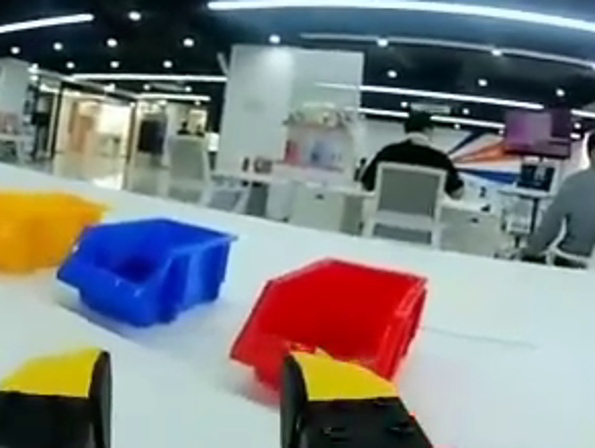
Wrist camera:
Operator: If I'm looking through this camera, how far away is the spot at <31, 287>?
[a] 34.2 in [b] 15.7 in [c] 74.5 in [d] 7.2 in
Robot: [b] 15.7 in
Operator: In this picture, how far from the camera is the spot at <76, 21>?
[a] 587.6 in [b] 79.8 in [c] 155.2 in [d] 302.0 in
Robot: [c] 155.2 in
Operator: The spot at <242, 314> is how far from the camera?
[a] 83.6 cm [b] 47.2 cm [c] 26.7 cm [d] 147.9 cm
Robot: [b] 47.2 cm
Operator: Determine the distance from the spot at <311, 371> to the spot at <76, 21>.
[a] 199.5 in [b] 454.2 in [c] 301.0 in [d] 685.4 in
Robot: [a] 199.5 in
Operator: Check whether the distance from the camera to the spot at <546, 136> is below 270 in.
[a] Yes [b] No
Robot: [a] Yes
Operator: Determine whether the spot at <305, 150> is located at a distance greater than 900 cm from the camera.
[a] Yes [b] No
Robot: [b] No
